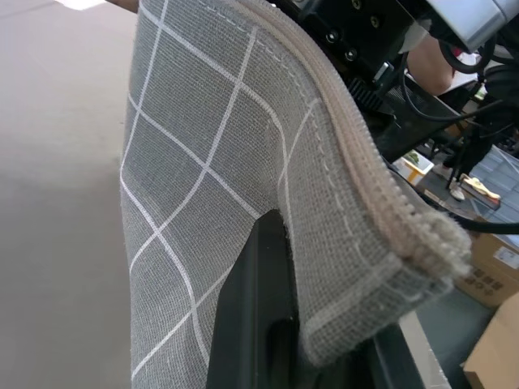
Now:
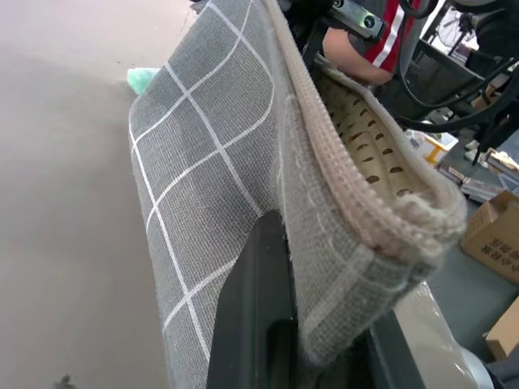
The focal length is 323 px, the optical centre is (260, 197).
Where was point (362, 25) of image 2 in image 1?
moved
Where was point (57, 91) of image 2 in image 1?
[61, 154]
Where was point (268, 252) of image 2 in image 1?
on the gripper
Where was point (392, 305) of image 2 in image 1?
on the gripper
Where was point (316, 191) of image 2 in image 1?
moved
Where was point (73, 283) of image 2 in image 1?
out of view
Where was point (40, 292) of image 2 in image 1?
out of view
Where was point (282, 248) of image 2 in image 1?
on the gripper
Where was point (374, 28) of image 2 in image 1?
moved
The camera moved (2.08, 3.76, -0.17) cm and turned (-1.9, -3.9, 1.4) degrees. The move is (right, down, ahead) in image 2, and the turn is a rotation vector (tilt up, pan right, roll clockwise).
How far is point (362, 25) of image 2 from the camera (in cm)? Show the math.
Match in image 1: it moved, so can't triangulate
Depth ≈ 15.3 cm
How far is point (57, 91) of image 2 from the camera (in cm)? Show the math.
Match in image 1: (61, 154)
Lens distortion: small
Without the rotation = (61, 154) rotated by (1.9, 3.9, -1.4) degrees = (88, 149)
Disparity in y = 149 - 91 = 58 px
Pixels from centre = 149 - 197 = -48 px
Depth = (focal length · move down - pixels from centre · move ahead) / disparity = (323 · 3.76 - (-48) · (-0.17)) / 58 = (1214.48 - 8.16) / 58 = 1206.32 / 58 = 20.8 cm
